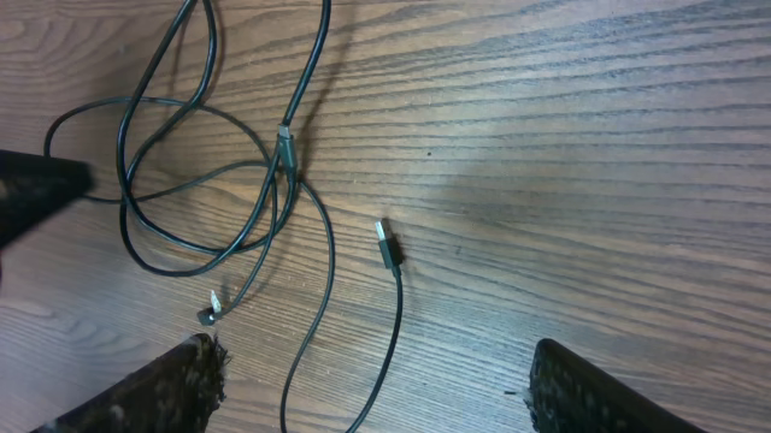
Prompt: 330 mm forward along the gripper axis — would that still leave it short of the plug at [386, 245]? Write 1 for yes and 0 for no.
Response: 0

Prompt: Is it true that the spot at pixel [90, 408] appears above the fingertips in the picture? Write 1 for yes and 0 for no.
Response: 0

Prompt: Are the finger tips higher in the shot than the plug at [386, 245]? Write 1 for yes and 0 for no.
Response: 0

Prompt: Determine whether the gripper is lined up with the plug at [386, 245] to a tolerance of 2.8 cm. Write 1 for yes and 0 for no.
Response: 0

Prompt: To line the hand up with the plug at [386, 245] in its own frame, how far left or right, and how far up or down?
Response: right 2 mm / down 50 mm

